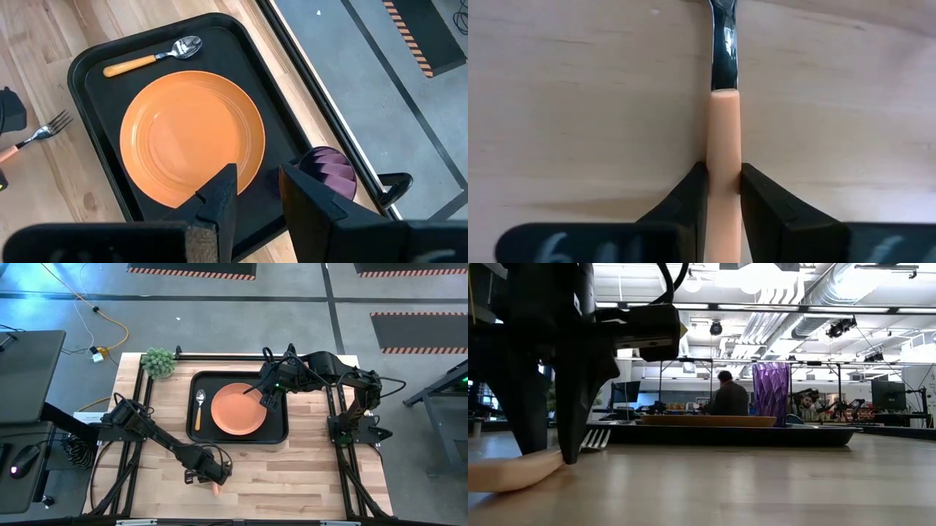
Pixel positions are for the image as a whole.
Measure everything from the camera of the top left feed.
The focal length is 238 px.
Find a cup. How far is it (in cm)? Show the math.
Pixel: (330, 169)
Endpoints: (307, 153), (356, 182)
Apparent size = sqrt((356 - 307)**2 + (182 - 153)**2) = 57 px
Real size ~ 7.8 cm
Distance = focal length * real size / apparent size = 238 * 7.8 / 57 = 32.6 cm
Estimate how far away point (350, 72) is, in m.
1.655
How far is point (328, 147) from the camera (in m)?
0.318
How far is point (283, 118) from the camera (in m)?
0.494
